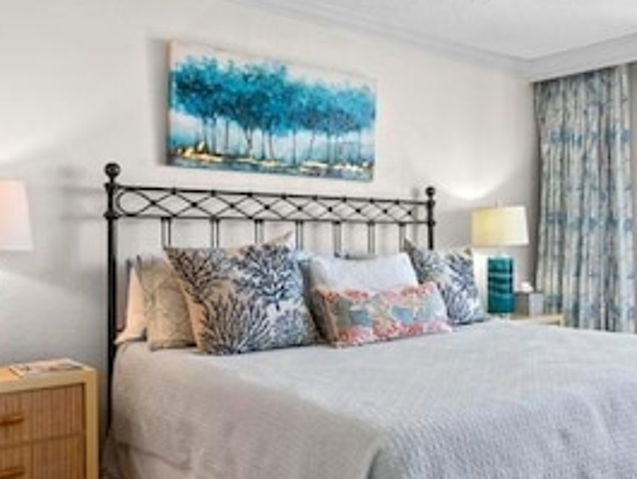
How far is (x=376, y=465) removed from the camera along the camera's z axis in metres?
1.77

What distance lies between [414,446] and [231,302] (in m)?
1.48

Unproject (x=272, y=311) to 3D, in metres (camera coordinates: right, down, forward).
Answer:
(-0.17, 0.31, 3.20)

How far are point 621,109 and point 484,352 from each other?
2.77 metres

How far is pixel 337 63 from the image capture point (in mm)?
4383

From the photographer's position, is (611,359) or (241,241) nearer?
(611,359)

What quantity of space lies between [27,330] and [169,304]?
25.6 inches

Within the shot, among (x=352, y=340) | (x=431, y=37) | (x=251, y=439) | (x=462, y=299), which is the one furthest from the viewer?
(x=431, y=37)

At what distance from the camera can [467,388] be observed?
2194mm

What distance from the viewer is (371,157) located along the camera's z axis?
447cm

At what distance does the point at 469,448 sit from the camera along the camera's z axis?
6.21ft

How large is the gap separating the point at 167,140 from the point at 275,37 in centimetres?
87

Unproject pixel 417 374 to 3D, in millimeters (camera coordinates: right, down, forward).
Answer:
(351, 469, 2466)

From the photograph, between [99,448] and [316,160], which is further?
[316,160]

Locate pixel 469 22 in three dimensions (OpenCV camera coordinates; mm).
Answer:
(957, -1352, 4392)

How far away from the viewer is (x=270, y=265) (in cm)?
334

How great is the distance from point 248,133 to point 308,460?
237 centimetres

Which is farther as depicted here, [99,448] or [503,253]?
[503,253]

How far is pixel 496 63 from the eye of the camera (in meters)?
5.13

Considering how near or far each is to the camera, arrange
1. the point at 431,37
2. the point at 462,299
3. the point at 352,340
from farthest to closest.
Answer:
the point at 431,37, the point at 462,299, the point at 352,340

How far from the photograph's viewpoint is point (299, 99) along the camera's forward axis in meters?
4.18

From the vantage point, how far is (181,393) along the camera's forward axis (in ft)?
9.32

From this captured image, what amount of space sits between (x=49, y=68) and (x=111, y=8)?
1.39 feet
